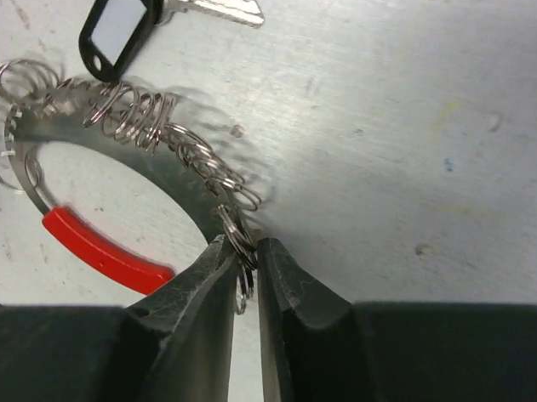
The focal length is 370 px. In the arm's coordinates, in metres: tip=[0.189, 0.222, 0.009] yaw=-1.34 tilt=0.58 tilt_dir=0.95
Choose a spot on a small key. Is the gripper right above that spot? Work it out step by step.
Small key: pixel (124, 19)
Going straight down, the gripper lands at: (247, 241)
Error right in the picture ≈ -0.051 m
Error up in the picture ≈ 0.082 m
Picture right, in the arm's axes = (cos(yaw), sin(yaw)) = (cos(-1.34), sin(-1.34)) = (0.229, -0.973)
Picture up, in the arm's axes = (-sin(yaw), cos(yaw)) = (0.973, 0.229)
Move = error right × picture right + error up × picture up = -0.051 × (0.229, -0.973) + 0.082 × (0.973, 0.229) = (0.068, 0.068) m
New position = tip + move = (0.189, 0.222) + (0.068, 0.068) = (0.257, 0.290) m
Distance to move = √(0.068² + 0.068²) = 0.096 m
Lined up (within 0.02 m)? 0.096 ≥ 0.02, so no
